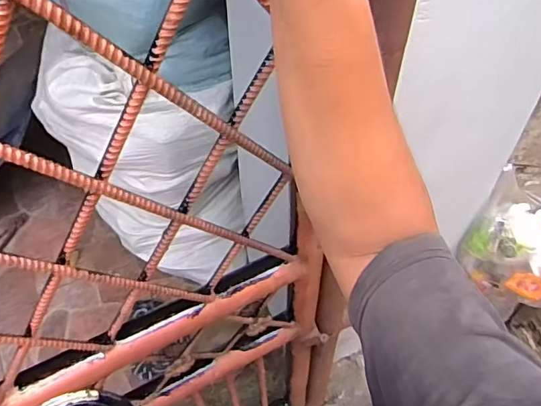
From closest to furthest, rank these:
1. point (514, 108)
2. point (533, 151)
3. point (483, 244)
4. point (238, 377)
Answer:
point (514, 108) < point (533, 151) < point (483, 244) < point (238, 377)

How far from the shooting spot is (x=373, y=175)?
29.3 centimetres

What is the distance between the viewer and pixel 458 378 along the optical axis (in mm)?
266

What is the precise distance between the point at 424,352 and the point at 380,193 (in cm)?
9.6

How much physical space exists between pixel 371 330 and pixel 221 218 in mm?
946

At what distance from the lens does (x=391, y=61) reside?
436mm

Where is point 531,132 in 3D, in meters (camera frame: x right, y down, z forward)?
(0.477, -0.127, 0.892)

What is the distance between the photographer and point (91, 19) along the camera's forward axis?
2.869 feet

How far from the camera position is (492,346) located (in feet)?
0.914

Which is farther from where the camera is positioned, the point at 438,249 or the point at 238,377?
the point at 238,377

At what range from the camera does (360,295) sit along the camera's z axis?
0.333 meters

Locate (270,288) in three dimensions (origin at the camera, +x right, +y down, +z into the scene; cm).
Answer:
(0.1, 10.7, 62.9)

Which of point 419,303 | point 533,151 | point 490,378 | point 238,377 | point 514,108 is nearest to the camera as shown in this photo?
point 490,378

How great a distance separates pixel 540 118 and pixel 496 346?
0.727 m

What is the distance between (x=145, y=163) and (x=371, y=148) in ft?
2.761

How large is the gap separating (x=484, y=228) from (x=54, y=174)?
86.6cm

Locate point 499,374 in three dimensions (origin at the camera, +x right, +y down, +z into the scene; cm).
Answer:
(12.5, 9.3, 26.5)

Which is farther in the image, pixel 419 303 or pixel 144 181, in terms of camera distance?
pixel 144 181

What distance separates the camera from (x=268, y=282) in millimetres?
627

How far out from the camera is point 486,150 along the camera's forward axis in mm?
907

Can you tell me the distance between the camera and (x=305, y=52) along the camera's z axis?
23.8cm

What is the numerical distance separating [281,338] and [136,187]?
1.628 ft
